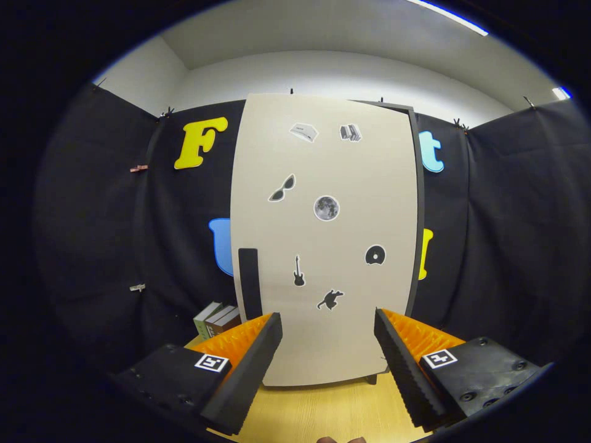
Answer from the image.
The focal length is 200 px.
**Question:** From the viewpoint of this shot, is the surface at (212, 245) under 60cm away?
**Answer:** No.

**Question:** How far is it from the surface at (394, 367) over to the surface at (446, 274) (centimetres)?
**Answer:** About 108.2cm.

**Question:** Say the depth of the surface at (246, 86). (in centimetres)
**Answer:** About 86.3cm.

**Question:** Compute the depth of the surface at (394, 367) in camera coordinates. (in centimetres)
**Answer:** About 7.6cm.

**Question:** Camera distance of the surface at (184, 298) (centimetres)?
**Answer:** About 86.9cm.

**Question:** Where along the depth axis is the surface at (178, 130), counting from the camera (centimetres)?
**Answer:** About 82.3cm.

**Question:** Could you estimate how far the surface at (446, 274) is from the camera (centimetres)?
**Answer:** About 82.6cm.

